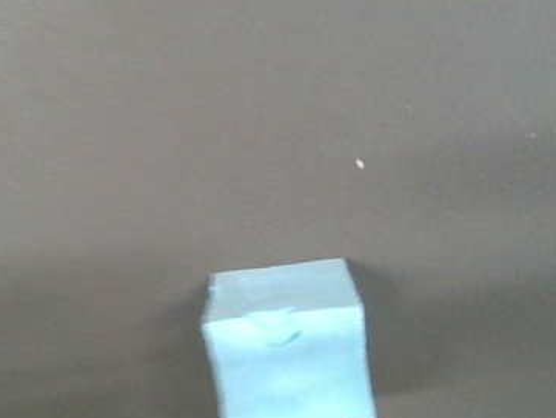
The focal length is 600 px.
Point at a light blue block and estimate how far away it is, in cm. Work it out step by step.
Position in the image: (282, 327)
Edges: (213, 367), (366, 348)
Apparent span = √((366 − 213)² + (367 − 348)²) = 154 px
Actual span ≈ 6.0 cm
Depth = focal length × actual span / apparent span = 600 × 6.0 / 154 = 23.4 cm
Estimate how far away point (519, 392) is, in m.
0.292
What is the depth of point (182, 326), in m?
0.294
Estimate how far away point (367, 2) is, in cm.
24.8
